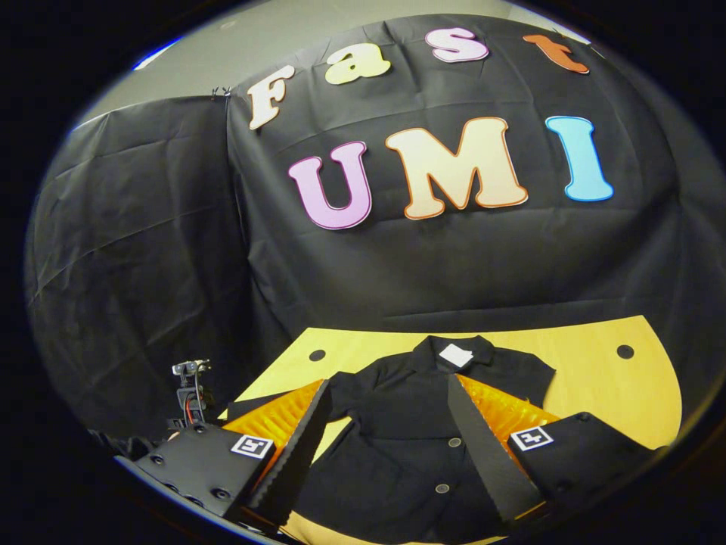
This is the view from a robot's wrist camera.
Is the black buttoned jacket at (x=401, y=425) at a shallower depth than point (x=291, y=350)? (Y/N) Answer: Y
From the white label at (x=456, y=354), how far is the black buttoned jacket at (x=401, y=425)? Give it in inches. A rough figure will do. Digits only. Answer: 9
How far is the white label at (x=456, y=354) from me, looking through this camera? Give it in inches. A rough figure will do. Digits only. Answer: 21
